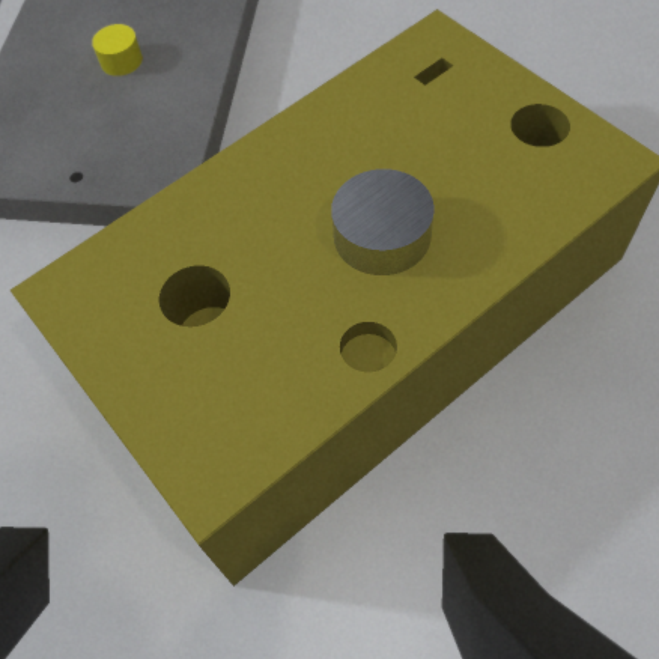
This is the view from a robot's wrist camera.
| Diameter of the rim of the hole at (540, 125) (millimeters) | 18 |
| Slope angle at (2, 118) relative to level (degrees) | 0 |
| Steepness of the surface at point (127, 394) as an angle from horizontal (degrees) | 0 |
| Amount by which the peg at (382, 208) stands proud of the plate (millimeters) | 12 |
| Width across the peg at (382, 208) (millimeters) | 28 |
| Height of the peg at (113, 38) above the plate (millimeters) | 11 |
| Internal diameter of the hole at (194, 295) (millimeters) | 21 |
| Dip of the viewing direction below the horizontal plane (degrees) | 61 |
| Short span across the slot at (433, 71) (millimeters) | 6 |
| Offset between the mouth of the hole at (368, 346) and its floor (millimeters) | 7 |
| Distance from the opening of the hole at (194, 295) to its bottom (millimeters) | 24 |
